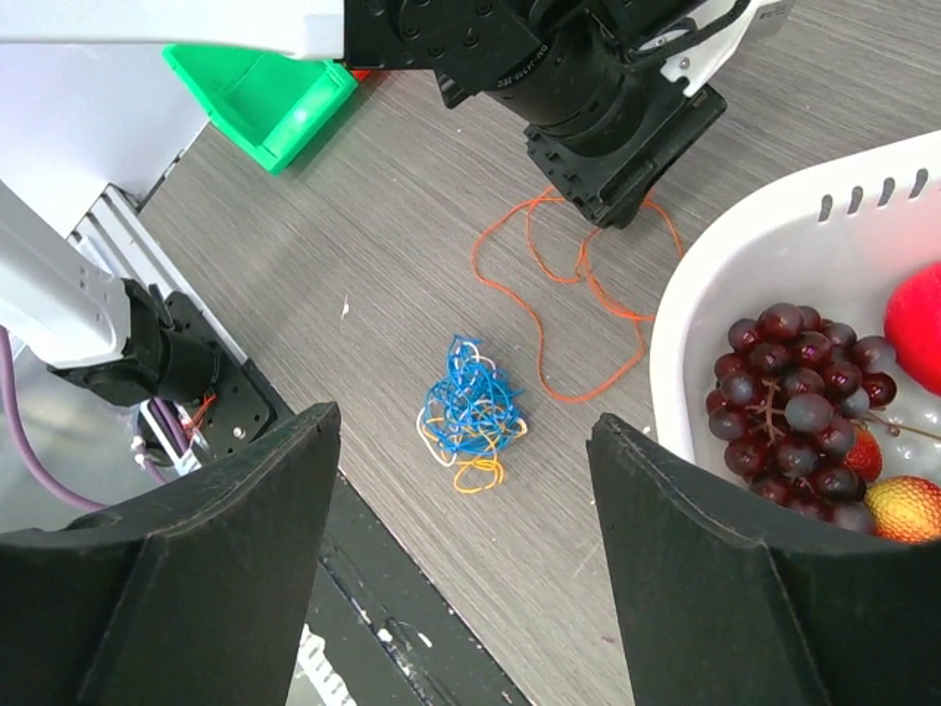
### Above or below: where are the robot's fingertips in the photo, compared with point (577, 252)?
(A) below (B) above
(A) below

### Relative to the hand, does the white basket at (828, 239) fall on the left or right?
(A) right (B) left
(A) right

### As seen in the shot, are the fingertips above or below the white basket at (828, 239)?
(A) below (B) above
(A) below

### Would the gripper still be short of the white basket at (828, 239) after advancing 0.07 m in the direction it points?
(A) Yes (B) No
(A) Yes

